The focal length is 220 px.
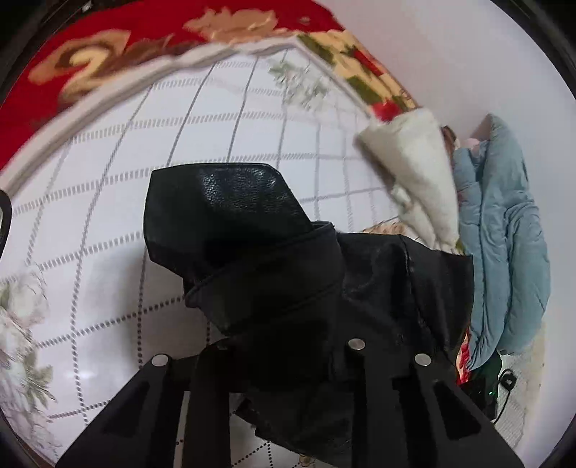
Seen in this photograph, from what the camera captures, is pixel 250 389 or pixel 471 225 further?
pixel 471 225

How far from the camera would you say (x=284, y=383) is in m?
0.075

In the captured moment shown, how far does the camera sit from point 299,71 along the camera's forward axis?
0.311 m

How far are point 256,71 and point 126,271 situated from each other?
0.314 meters

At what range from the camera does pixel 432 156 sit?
0.346 m

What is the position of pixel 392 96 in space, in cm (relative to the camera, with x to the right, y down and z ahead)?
(37.7, -53.8, 60.4)

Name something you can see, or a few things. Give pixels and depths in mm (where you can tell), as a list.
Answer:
- cream cloth (414,169): 317 mm
- black leather jacket (252,230)
- light blue padded coat (504,234)
- grey grid (108,216): 150 mm
- red patterned blanket (36,90)

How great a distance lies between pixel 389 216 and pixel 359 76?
0.468m

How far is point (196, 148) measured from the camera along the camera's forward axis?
7.15 inches

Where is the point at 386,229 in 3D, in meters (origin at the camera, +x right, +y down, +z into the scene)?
(0.156, -0.023, 0.327)

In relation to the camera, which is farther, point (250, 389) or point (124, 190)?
point (124, 190)

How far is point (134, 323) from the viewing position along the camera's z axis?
158 mm

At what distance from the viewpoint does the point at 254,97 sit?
235 mm

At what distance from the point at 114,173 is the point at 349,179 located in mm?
286

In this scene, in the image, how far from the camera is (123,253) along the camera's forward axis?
0.163m

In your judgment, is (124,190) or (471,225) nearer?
(124,190)

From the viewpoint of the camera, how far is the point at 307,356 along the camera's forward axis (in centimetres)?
7.4

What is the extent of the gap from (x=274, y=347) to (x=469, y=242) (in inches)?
34.76
